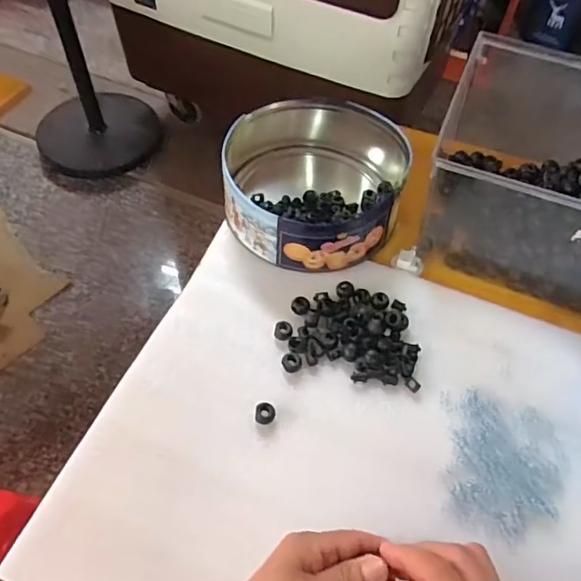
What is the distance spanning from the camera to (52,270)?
1.155m

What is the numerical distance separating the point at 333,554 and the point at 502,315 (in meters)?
0.287

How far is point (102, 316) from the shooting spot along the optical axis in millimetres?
1079

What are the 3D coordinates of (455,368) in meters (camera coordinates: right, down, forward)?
(0.150, 0.071, 0.468)

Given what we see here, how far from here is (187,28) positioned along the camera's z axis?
110.5 centimetres

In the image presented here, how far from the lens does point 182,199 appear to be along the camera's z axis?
4.229 ft

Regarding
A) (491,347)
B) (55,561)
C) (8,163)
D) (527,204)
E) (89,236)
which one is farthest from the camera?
(8,163)

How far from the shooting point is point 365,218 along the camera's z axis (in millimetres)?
498

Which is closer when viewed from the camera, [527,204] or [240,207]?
[240,207]

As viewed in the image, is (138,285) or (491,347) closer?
(491,347)

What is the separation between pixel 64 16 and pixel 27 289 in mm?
1746

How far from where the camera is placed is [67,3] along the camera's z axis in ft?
7.600

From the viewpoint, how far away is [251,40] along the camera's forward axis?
3.404 feet

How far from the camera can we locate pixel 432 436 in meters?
0.431

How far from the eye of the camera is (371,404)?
448mm

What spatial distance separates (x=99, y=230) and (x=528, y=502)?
43.84 inches

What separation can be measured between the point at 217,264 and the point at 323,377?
15.8 centimetres

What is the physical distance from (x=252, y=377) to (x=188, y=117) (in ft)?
3.129

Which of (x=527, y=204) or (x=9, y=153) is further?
(x=9, y=153)

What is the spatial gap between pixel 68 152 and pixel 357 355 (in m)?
1.226

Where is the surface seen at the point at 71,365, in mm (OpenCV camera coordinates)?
(-429, 146, 1005)

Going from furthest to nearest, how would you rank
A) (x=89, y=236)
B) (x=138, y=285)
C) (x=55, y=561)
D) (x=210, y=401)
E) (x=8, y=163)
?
(x=8, y=163) → (x=89, y=236) → (x=138, y=285) → (x=210, y=401) → (x=55, y=561)

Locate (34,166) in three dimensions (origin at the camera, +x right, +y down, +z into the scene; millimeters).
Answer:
(-697, -339, 1404)
